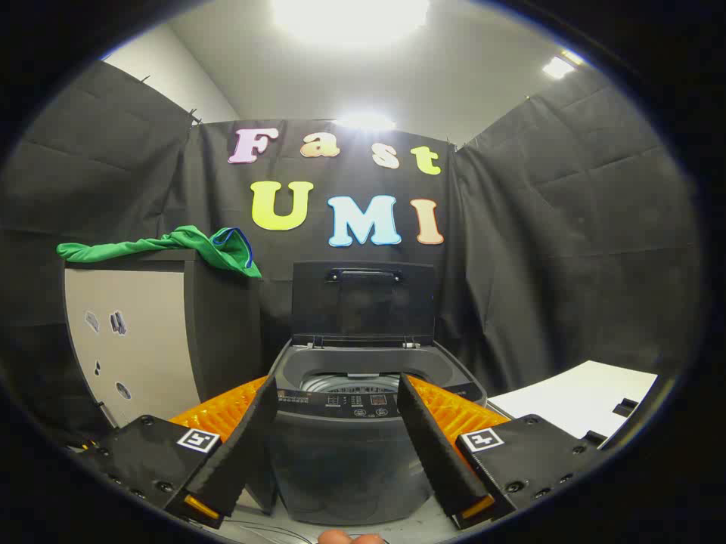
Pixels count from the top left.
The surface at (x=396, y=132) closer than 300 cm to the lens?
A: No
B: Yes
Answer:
B
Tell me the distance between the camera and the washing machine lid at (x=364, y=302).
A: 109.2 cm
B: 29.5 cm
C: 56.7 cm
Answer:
C
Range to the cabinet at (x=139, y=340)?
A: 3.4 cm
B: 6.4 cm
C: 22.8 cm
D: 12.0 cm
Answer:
C
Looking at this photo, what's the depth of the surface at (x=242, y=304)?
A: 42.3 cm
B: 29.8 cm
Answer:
A
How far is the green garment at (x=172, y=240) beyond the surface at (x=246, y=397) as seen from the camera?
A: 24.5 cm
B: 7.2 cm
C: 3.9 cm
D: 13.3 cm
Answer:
D
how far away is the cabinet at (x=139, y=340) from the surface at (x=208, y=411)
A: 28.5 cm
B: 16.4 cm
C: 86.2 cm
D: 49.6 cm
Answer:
A
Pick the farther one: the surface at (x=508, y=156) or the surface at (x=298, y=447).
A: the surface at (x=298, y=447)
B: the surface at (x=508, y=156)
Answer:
B
